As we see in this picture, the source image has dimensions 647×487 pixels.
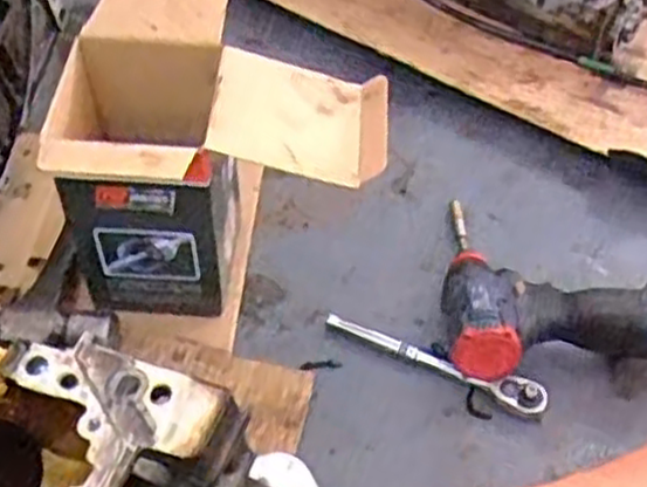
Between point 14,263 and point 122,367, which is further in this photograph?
point 14,263

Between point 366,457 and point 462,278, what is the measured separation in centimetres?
17.4

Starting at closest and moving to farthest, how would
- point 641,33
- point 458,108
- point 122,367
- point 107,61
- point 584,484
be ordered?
point 584,484 → point 122,367 → point 107,61 → point 458,108 → point 641,33

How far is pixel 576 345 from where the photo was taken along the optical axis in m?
0.747

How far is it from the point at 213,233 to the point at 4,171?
25.3cm

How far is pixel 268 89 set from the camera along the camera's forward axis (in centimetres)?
67.7

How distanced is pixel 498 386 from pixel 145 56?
0.388 m

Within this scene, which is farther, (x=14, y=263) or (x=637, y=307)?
(x=14, y=263)

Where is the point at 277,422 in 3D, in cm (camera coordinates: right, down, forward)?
(-3.6, 14.2, 71.9)

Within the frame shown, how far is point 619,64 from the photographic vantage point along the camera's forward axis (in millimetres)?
1055

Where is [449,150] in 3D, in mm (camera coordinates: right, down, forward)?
(131, -96, 930)

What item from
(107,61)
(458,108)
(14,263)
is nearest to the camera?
(107,61)

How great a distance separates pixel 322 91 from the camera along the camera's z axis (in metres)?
0.704

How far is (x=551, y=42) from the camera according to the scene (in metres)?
1.019

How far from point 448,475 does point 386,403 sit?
77 millimetres

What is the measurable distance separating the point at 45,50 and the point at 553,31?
550 millimetres

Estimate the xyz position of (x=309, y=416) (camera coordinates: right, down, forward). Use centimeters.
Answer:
(-1.1, 13.9, 72.6)

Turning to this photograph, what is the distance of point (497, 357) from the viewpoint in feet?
2.347

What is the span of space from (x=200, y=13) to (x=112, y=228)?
0.181 metres

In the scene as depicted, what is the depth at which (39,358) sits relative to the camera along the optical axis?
0.496 metres

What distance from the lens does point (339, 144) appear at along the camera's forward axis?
2.195 ft

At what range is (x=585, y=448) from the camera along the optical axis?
0.728 metres

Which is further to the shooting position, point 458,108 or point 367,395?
point 458,108
